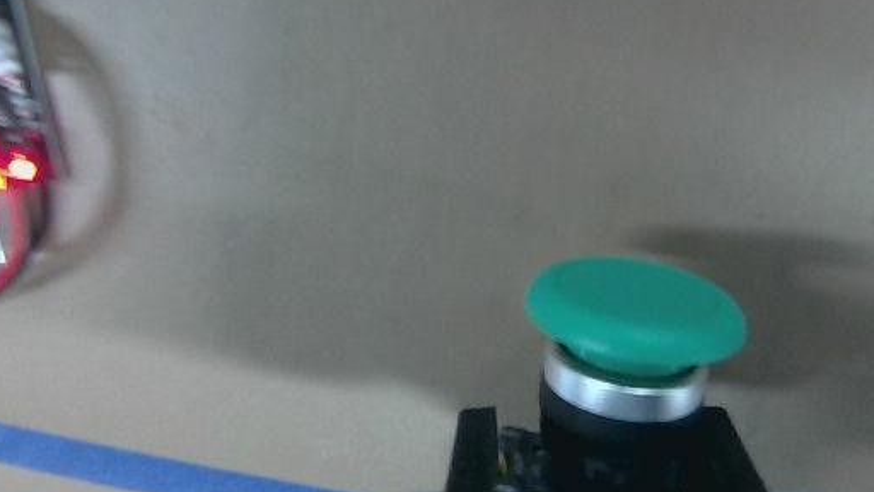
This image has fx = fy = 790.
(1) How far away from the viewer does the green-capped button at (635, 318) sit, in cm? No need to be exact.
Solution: roughly 14 centimetres
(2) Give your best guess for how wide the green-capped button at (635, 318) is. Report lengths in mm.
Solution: roughly 40 millimetres
